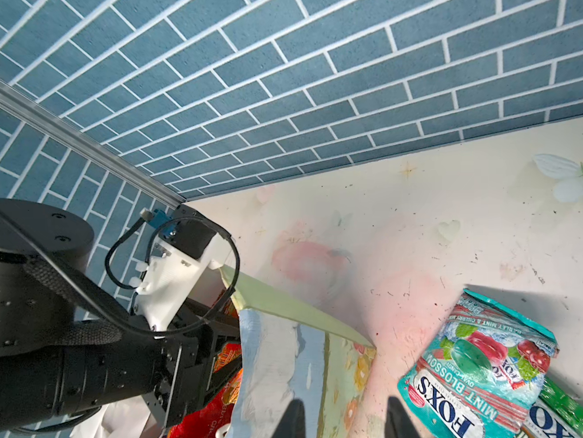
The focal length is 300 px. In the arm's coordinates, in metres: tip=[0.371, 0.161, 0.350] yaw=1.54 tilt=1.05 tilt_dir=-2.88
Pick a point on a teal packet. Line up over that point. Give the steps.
Teal packet: pixel (469, 389)
Where the gripper would land: (461, 421)
Gap right in the image ≈ 0.014 m
Gap up in the image ≈ 0.029 m
Image right, in the arm's axes = (cos(yaw), sin(yaw)) = (cos(1.54), sin(1.54)) = (0.031, 1.000)
Image up, in the arm's axes = (-sin(yaw), cos(yaw)) = (-1.000, 0.031)
Move = gap right × image right + gap up × image up = 0.014 × (0.031, 1.000) + 0.029 × (-1.000, 0.031) = (-0.029, 0.015) m
New position = tip + move = (0.371, 0.161) + (-0.029, 0.015) = (0.342, 0.176) m
Distance to move = √((-0.029)² + 0.015²) = 0.033 m
Lined up to begin with (within 0.02 m)? 0.033 ≥ 0.02, so no
